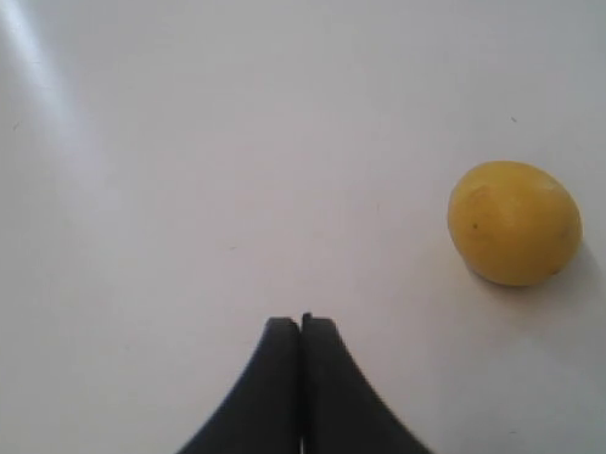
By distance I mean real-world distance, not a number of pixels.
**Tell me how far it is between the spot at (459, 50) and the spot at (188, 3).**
Approx. 12.0in

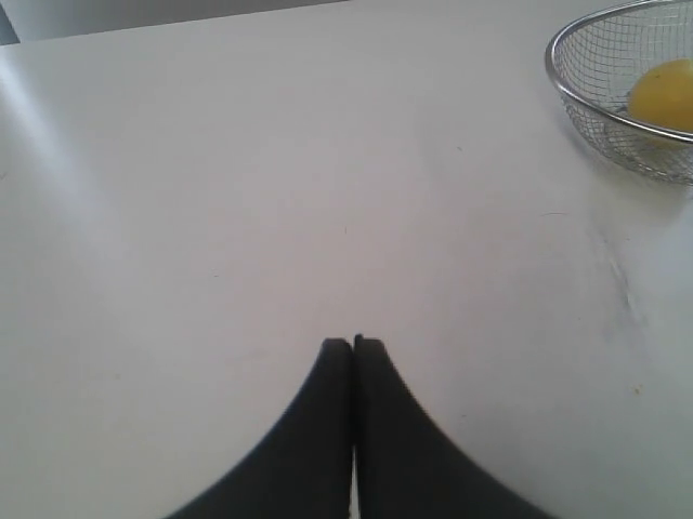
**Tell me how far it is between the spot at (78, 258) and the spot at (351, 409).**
Approx. 12.3in

